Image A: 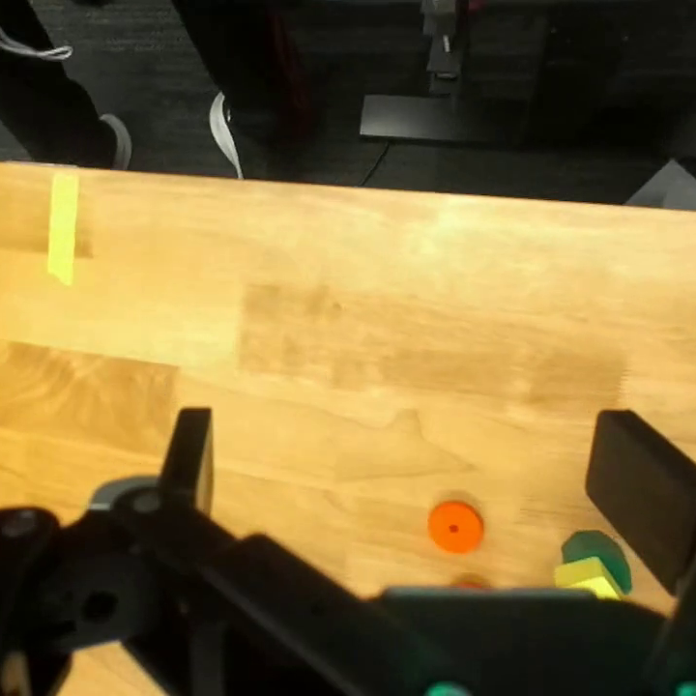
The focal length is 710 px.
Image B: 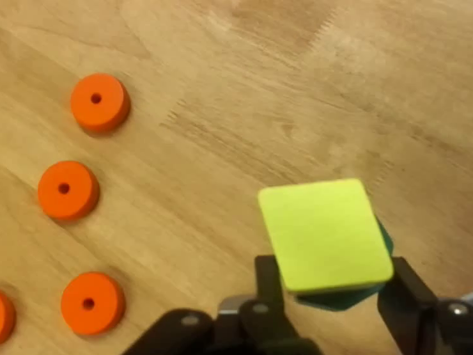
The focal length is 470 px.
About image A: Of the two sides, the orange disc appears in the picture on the right.
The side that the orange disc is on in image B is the left.
